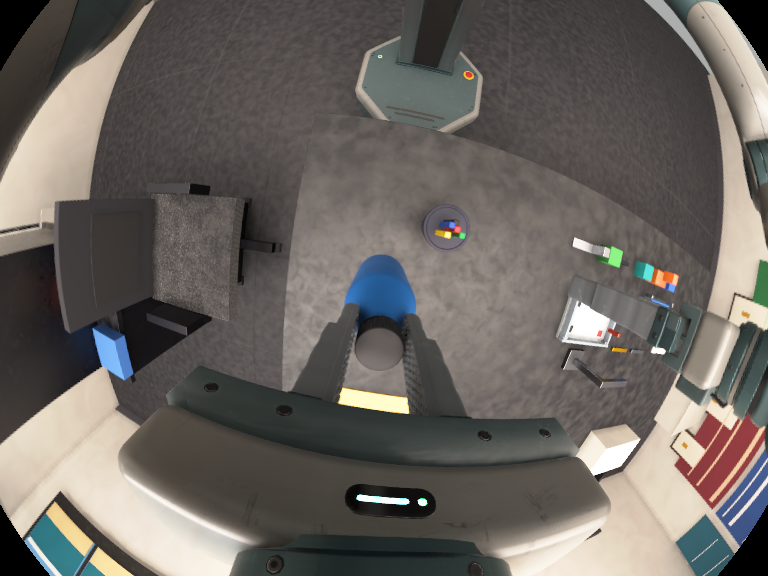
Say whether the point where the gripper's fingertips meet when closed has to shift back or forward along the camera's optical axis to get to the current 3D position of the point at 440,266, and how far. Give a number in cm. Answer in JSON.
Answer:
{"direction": "forward", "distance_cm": 40.6}

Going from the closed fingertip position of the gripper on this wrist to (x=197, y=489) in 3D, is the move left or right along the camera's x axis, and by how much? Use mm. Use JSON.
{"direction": "left", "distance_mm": 33}

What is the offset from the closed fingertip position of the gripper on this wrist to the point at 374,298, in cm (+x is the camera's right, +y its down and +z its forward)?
(-0.4, -1.9, 0.1)

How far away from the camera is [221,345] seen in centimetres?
148.6

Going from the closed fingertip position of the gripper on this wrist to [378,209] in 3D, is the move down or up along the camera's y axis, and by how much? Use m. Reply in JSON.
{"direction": "up", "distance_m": 0.204}

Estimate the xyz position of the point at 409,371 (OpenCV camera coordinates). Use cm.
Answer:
(1.4, 4.6, 14.2)

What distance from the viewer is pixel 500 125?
1165 millimetres

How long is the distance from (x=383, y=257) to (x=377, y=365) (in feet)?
0.616

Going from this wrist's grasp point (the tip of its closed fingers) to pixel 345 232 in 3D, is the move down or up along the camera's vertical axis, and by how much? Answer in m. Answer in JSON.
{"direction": "up", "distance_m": 0.154}

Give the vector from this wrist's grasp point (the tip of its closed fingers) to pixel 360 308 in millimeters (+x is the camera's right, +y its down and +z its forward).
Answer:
(-15, -11, 1)

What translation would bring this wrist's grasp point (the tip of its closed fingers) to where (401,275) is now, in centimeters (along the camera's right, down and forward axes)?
(2.0, -3.9, 5.0)

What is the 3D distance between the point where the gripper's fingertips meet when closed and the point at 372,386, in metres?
0.545

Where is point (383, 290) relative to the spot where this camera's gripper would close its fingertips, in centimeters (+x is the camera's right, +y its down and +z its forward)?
(0.3, -2.5, 0.8)

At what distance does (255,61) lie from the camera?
1048 mm

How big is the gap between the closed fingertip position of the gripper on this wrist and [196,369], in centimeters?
15.0

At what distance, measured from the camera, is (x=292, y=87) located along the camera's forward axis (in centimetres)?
111.2

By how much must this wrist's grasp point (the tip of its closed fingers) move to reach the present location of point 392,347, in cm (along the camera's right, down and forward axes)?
(0.8, 1.0, -4.2)

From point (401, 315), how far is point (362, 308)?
0.031m

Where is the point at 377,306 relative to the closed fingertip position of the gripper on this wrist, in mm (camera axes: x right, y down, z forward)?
(-2, -13, -7)
